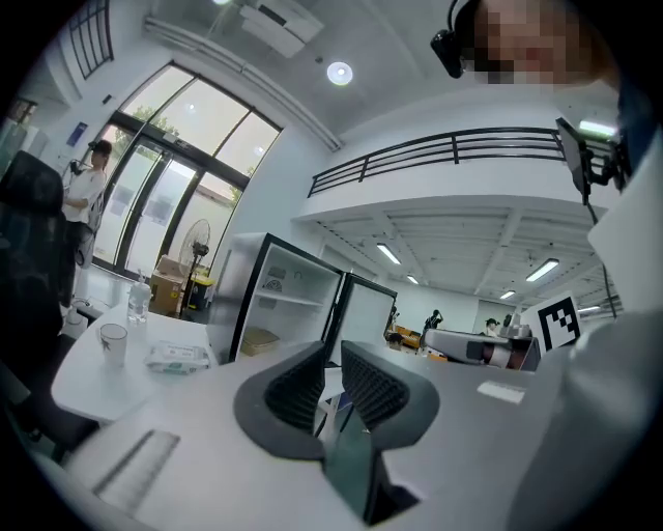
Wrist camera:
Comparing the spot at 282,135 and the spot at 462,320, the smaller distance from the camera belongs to the spot at 282,135.
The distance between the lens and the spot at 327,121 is three hundred twenty-five centimetres.
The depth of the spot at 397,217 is two hundred fifty-two centimetres.
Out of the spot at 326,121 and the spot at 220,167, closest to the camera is the spot at 220,167.
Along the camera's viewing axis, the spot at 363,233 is three hundred sixty-three centimetres out.
